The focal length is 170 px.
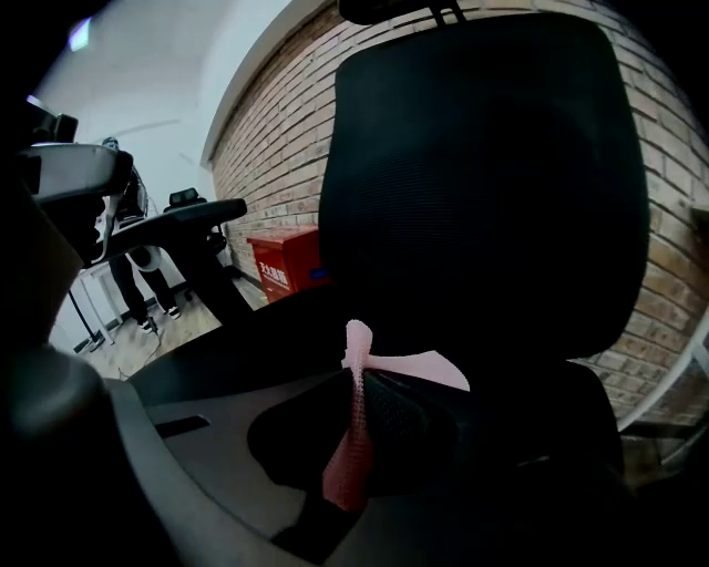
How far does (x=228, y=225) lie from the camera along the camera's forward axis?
148.1 centimetres

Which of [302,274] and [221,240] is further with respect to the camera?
[221,240]

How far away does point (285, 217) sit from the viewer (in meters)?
0.733

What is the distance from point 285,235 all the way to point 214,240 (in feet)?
5.247

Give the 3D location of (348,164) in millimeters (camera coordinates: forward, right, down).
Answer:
(224, -15, -188)

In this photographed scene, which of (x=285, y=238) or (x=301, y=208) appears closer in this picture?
(x=285, y=238)

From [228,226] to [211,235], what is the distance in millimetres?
216

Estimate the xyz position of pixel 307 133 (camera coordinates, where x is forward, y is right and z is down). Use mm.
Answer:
(462, -182, -550)

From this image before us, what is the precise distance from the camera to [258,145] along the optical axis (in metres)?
0.660

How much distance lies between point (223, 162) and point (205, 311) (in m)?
1.350

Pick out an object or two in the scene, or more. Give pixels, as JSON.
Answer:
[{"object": "pink cloth", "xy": [412, 364]}]

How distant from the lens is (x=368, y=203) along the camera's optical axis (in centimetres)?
22.2

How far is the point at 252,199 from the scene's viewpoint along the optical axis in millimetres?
906

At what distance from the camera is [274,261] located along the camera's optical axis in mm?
497

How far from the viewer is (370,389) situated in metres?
0.097

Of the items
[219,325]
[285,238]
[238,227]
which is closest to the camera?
[285,238]

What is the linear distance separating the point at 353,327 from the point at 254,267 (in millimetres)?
1509

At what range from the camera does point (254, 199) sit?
2.899ft
